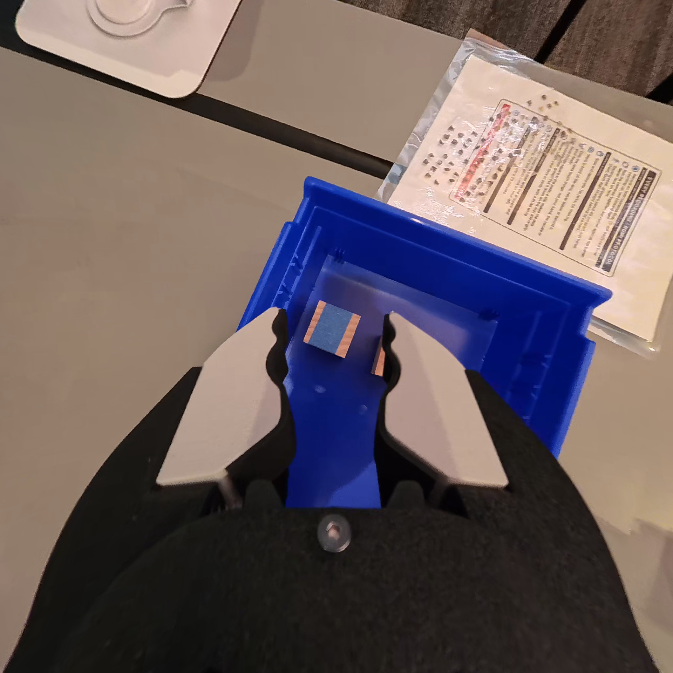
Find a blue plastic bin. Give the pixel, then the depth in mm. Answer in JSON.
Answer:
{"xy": [455, 251], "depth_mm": 200}

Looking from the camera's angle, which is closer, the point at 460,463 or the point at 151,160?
the point at 460,463

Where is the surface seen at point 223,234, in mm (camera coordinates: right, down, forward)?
(-119, -107, 295)

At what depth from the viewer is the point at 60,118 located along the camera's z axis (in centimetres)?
30.9

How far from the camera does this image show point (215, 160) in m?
0.30

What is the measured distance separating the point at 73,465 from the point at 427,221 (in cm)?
39.1

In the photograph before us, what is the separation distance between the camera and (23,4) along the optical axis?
316mm

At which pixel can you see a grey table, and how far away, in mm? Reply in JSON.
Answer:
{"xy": [127, 237], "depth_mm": 297}

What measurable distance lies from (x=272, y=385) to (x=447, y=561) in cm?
5.7

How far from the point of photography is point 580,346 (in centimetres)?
18.0

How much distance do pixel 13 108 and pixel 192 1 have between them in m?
0.23

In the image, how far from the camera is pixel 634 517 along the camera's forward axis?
10.21 inches

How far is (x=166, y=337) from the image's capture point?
288 millimetres

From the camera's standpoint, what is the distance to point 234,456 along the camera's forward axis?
64 mm

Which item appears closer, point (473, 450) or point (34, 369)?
point (473, 450)

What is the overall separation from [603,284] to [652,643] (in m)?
0.36

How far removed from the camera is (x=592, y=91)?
298mm

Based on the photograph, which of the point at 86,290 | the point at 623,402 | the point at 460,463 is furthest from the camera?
the point at 86,290

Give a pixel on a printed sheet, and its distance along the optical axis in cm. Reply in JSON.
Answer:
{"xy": [528, 175], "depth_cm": 29.1}

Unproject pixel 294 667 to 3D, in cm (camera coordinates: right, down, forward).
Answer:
(-0.5, 4.2, 3.6)
